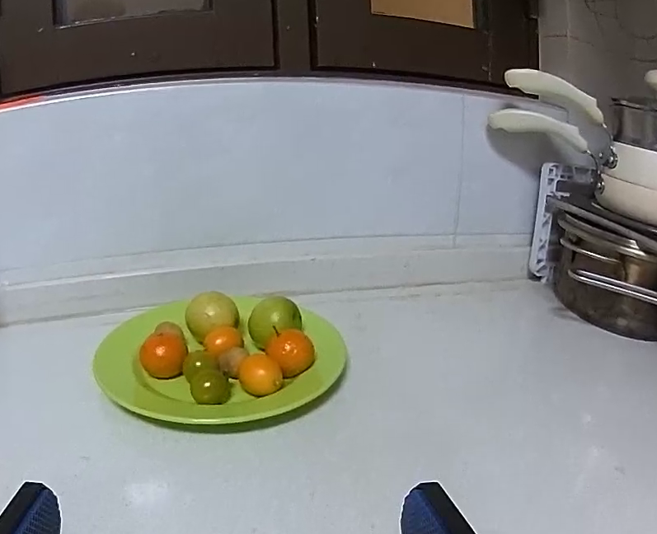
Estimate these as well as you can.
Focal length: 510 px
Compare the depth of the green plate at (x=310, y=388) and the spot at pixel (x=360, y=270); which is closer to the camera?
the green plate at (x=310, y=388)
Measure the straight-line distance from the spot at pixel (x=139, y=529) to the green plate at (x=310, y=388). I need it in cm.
~17 centimetres
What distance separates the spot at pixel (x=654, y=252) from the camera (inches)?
~20 inches
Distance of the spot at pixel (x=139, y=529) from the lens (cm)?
~25 centimetres
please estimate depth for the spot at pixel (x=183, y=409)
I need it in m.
~0.35 metres
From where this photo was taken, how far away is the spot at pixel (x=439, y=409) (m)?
~0.40 metres
